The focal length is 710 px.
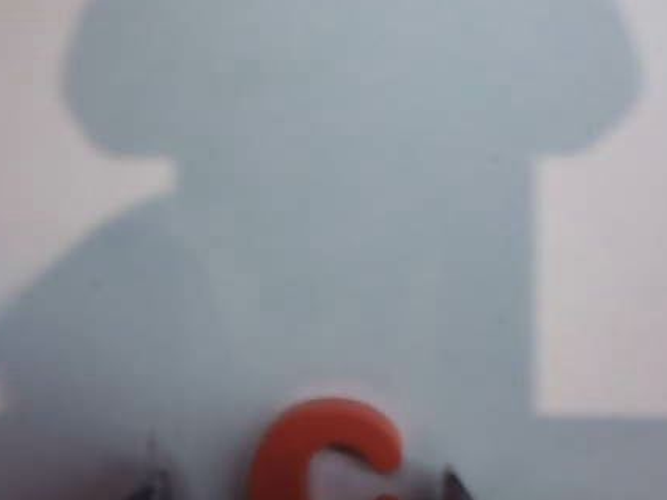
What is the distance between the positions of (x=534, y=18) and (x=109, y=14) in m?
0.063

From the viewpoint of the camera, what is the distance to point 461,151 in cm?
10.4

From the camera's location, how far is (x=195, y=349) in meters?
0.107

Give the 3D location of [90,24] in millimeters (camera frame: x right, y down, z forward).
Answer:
(-36, -33, 107)

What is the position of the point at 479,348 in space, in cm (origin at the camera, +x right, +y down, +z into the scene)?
(2.1, 1.4, 10.5)

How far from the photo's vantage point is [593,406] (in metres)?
0.104

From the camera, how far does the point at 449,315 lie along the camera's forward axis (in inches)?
4.12

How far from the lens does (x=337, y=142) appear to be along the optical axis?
0.344 feet

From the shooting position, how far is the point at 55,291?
0.108m

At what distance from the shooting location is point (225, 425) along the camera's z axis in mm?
107

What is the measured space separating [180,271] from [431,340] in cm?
3.8

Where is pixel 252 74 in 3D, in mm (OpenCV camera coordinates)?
(-12, -26, 105)

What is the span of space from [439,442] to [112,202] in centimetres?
6.0

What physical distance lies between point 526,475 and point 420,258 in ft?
0.114

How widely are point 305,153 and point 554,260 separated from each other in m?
0.040

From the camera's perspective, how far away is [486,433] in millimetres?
105

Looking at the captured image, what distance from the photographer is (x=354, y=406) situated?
4.09 inches
